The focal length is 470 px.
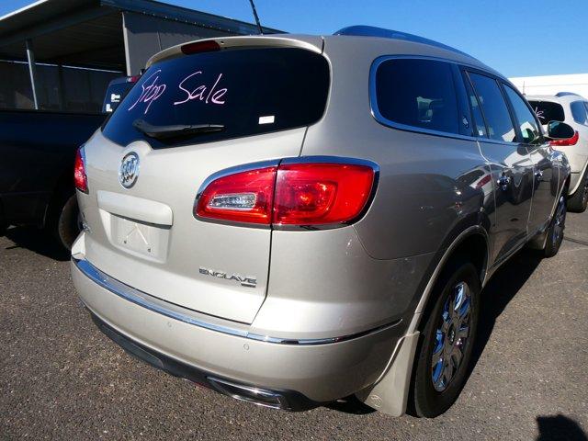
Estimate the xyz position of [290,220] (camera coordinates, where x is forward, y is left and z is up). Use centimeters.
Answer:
(157, 1, 0)

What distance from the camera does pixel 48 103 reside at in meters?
23.2

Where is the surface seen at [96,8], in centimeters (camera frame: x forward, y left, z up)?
(1243, 526, 563)

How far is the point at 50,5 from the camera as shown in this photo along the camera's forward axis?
13.0m

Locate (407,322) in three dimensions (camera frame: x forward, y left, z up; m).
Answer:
(1.88, -0.46, -0.41)

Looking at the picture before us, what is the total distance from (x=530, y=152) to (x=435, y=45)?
1326mm

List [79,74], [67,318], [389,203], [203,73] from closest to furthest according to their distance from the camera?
1. [389,203]
2. [203,73]
3. [67,318]
4. [79,74]

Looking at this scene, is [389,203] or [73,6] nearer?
[389,203]

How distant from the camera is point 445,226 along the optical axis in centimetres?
199

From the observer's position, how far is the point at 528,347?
10.0ft

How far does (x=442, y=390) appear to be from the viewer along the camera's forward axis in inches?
91.4

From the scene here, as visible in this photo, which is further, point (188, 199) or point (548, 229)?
point (548, 229)

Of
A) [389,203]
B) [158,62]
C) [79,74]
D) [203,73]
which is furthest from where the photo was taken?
[79,74]

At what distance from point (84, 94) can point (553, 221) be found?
25683mm

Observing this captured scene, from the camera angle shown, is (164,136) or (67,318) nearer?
(164,136)

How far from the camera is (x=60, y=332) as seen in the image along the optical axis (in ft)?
10.0

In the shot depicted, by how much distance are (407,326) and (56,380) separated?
75.1 inches

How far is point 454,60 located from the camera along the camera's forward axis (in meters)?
2.64

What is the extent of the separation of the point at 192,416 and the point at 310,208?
134 cm

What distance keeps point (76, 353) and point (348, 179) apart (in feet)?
6.99

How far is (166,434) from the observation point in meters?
2.15

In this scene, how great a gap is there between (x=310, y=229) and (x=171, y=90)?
1.05 meters

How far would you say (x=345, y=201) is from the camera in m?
1.59
